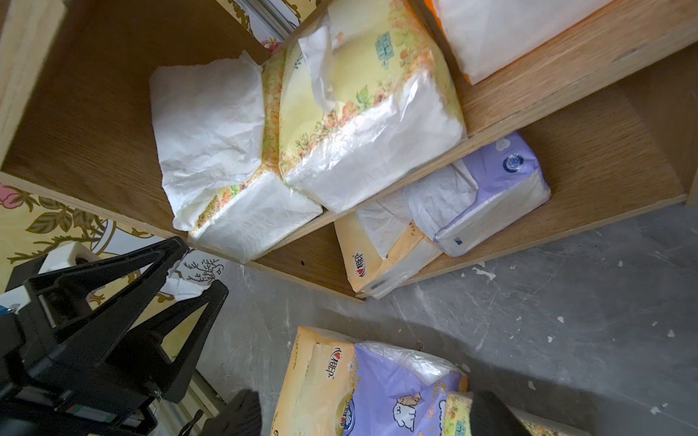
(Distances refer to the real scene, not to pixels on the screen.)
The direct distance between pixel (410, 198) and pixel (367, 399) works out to 7 in.
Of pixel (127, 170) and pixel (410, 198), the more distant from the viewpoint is pixel (410, 198).
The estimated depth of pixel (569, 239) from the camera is 10 in.
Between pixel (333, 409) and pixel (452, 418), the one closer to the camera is pixel (452, 418).
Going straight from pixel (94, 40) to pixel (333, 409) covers 13 in.
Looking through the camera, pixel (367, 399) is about 10 in away.
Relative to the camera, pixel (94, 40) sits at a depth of 9 in.
